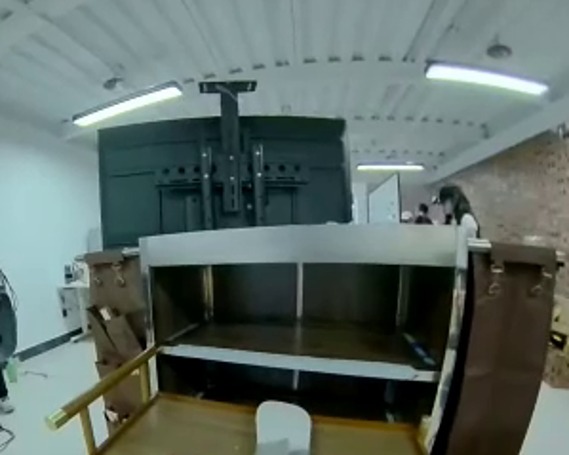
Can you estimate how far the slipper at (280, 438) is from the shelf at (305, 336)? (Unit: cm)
42.5 cm.
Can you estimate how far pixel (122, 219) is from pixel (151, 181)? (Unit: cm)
22.5 cm.
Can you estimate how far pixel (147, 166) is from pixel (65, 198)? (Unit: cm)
277.2 cm.
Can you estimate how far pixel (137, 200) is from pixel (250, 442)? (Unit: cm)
114.1 cm.
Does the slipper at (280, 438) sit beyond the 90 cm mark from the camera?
Nope.
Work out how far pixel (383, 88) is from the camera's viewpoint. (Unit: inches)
151.2 in.
